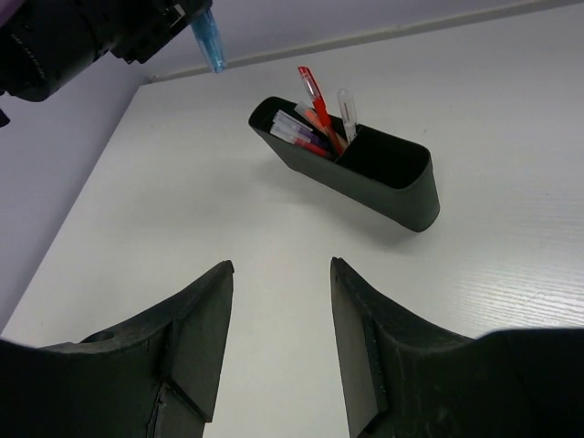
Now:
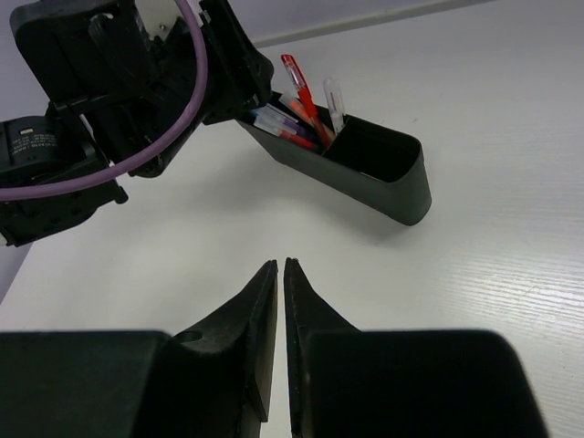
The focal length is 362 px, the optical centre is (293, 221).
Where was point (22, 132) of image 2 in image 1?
moved
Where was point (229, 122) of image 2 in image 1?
[246, 130]
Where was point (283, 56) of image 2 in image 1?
[299, 68]
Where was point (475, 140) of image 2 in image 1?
[483, 151]
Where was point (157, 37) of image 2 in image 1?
moved
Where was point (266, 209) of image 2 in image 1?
[279, 214]
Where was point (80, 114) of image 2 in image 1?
moved
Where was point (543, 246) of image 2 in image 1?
[548, 254]
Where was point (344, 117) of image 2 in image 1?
[357, 126]
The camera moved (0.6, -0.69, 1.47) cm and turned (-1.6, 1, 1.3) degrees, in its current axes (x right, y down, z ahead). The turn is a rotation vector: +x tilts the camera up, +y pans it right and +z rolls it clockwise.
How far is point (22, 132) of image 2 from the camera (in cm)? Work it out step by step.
Match in image 1: it moved, so can't triangulate
Estimated depth ≈ 23.6 cm
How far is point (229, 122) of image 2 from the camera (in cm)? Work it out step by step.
Match in image 1: (246, 130)
Lens distortion: small
Corrected for the turn = (246, 130) rotated by (1.6, -1, -1.3) degrees = (237, 120)
Disparity in x = 237 - 229 = 8 px, too small to triangulate
Estimated depth ≈ 58.4 cm
